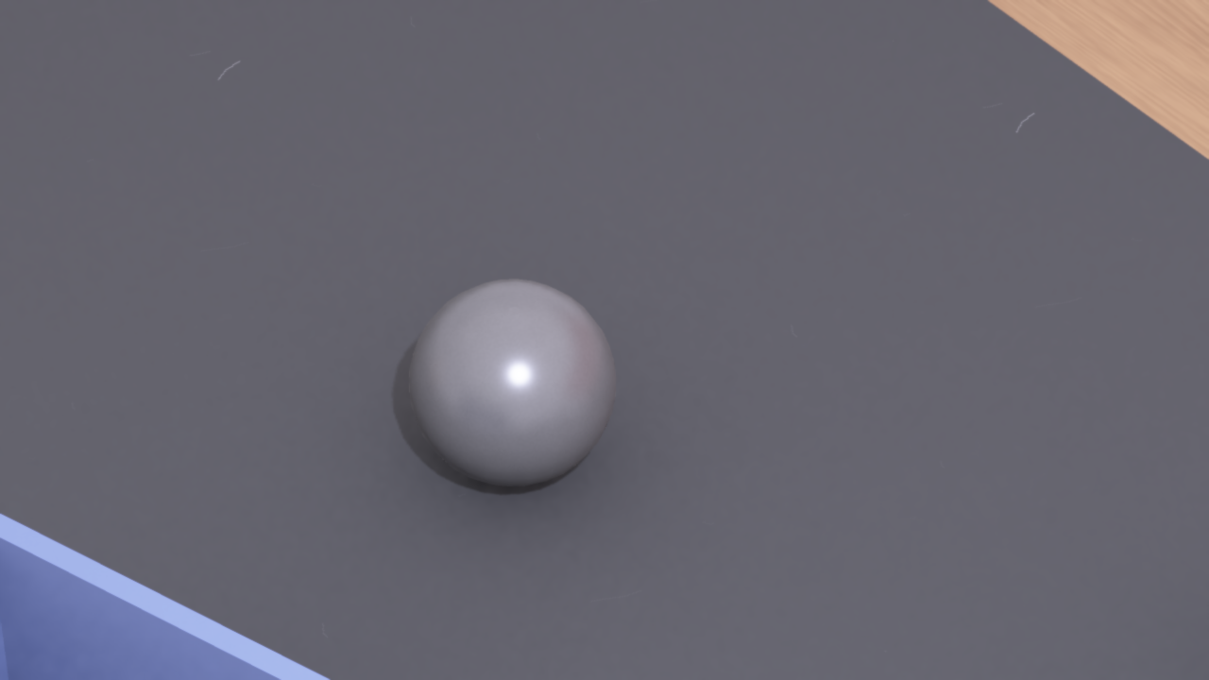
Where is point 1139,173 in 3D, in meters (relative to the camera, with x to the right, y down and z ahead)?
(0.162, -0.050, 1.142)

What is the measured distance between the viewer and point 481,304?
3.341ft

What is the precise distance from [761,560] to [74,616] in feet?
0.665

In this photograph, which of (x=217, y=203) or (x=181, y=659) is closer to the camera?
(x=181, y=659)

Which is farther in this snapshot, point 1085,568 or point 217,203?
point 217,203

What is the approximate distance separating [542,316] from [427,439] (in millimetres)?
49

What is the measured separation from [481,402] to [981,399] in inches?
6.12

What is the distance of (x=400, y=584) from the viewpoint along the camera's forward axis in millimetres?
1022

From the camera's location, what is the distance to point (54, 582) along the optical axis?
92.0 centimetres

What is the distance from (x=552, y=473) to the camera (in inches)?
40.39

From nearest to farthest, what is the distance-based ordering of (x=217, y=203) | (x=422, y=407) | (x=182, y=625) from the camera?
1. (x=182, y=625)
2. (x=422, y=407)
3. (x=217, y=203)

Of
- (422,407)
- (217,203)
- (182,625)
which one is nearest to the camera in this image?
(182,625)

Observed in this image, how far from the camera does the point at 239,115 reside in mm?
1146

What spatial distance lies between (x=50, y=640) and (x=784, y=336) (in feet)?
0.832

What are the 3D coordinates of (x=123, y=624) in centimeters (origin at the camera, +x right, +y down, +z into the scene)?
(-11.7, 6.9, 91.6)

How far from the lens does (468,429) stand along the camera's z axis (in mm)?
1012

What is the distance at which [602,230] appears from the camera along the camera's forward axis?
1.117 meters

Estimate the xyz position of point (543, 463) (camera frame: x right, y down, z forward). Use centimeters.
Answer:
(-1.6, 3.3, 101.9)

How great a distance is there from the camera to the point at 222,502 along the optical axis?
1040mm

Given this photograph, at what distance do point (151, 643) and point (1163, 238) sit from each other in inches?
14.20

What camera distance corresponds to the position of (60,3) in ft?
3.868
